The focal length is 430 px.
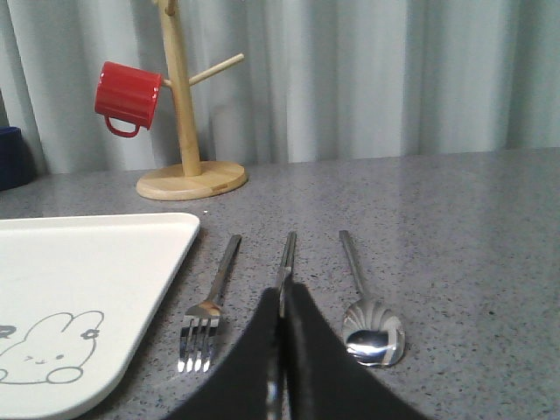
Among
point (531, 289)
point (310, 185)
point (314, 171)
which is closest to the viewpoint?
point (531, 289)

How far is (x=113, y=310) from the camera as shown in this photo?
31.3 centimetres

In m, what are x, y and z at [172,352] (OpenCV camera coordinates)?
(-0.065, 0.094, 0.268)

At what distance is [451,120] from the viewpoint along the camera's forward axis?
0.658m

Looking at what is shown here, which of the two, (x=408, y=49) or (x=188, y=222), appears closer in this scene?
(x=188, y=222)

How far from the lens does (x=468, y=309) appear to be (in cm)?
29.2

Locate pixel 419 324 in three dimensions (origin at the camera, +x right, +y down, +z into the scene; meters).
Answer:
(0.092, 0.080, 0.280)

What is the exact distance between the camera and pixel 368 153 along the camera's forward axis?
2.224ft

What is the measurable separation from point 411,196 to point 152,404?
368 mm

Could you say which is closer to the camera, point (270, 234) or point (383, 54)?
point (270, 234)

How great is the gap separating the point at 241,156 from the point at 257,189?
0.441ft

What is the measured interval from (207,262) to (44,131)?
0.456 metres

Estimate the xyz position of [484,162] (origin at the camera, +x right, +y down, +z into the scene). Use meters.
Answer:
(0.292, -0.053, 0.614)

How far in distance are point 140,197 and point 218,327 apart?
309 mm

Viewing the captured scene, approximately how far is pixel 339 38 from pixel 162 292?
1.524ft

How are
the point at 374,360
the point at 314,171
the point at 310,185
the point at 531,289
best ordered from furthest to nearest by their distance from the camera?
the point at 314,171
the point at 310,185
the point at 531,289
the point at 374,360

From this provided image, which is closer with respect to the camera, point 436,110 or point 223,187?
point 223,187

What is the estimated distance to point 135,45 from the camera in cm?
61.7

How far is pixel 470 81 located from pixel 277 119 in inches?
11.25

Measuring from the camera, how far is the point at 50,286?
350 millimetres

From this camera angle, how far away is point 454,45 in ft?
2.032

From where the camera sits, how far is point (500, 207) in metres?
0.455

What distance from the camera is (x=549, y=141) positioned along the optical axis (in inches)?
25.98
